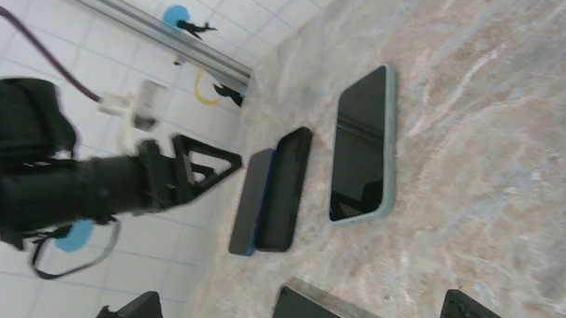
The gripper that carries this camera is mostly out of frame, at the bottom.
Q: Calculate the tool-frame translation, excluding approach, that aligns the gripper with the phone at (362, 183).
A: Right by 5.4 cm, down by 7.0 cm
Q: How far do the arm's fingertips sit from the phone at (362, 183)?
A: Around 22.9 cm
